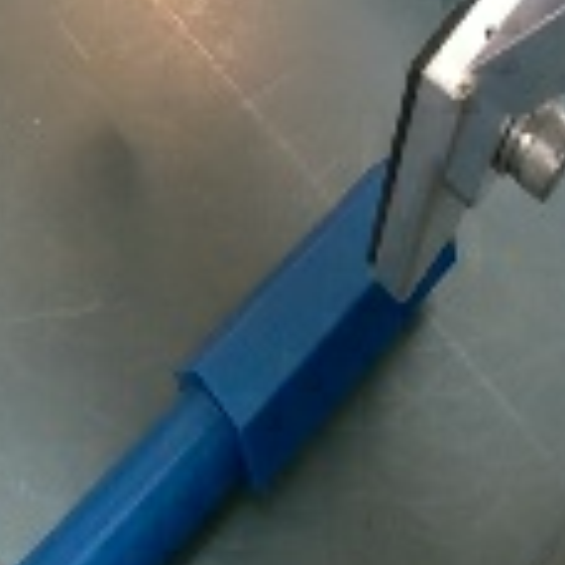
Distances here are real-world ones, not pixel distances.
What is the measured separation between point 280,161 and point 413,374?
4.7cm

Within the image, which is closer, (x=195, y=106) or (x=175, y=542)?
(x=175, y=542)

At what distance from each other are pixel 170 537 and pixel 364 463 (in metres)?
0.04

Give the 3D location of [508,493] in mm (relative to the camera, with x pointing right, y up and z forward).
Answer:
(42, -29, 152)

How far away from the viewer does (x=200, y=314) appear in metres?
0.16

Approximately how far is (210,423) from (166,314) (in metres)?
0.03

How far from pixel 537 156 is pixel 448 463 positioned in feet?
0.18

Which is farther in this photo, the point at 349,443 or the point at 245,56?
the point at 245,56

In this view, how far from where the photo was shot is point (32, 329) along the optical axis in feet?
0.50

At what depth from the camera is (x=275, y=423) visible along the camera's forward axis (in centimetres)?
13.3

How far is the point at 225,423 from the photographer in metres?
0.13

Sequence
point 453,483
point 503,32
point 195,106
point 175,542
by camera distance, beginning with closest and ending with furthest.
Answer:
point 503,32, point 175,542, point 453,483, point 195,106

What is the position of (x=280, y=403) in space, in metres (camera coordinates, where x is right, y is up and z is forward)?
(-0.001, -0.015, 0.133)

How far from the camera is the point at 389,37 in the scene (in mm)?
195

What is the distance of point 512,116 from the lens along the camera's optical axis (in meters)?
0.11

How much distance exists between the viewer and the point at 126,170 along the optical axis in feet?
0.56

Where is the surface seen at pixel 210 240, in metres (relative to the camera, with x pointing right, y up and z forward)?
(-0.016, 0.007, 0.166)

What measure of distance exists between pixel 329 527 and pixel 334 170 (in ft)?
0.20

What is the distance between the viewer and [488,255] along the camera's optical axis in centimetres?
17.3

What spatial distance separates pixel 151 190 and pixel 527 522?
0.296 ft

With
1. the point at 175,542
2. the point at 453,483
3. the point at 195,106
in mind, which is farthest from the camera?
the point at 195,106

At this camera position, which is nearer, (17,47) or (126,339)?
(126,339)

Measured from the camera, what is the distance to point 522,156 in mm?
117
